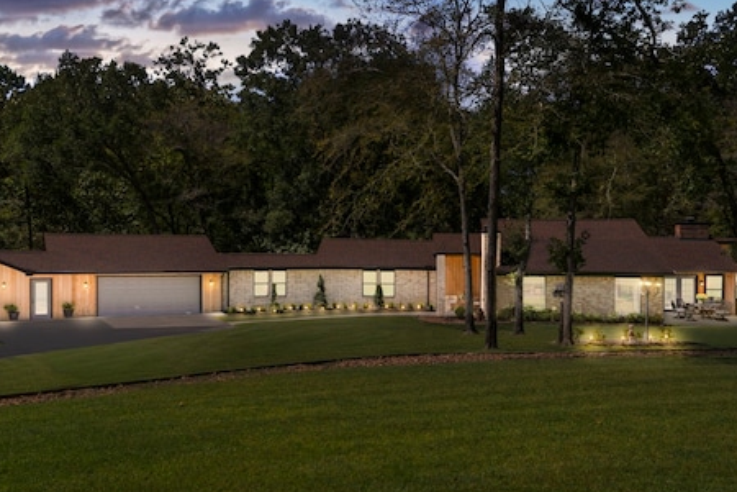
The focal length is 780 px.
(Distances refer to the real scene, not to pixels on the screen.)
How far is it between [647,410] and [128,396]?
31.3ft

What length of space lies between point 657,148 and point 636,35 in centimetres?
362

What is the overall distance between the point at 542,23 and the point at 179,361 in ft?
48.0

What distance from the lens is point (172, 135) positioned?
53481mm

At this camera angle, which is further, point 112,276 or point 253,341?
point 112,276

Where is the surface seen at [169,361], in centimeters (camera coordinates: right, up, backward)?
(-555, -322, -2130)

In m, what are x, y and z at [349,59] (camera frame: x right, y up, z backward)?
(-1.27, 12.14, -51.61)

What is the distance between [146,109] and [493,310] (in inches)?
1658

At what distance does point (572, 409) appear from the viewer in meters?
12.8

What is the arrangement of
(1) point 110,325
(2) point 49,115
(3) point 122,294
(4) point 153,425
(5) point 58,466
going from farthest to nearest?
(2) point 49,115 > (3) point 122,294 > (1) point 110,325 > (4) point 153,425 > (5) point 58,466

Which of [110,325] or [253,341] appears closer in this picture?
[253,341]

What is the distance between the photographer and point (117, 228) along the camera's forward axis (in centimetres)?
5695

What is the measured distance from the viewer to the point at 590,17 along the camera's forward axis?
24.6 meters

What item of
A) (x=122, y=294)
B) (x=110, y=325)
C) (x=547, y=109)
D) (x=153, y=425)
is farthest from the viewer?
(x=122, y=294)

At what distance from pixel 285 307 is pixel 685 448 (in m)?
35.8

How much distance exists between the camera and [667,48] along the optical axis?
2515cm

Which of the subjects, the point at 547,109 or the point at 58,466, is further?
the point at 547,109

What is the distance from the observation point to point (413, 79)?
30.2 metres

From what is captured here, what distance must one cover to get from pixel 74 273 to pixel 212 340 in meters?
17.7

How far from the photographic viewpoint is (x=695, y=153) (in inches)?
929

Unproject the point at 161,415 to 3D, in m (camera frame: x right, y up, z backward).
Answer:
(-3.41, -2.78, -12.50)

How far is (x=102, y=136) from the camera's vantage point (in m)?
52.4

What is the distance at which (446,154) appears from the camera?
117ft
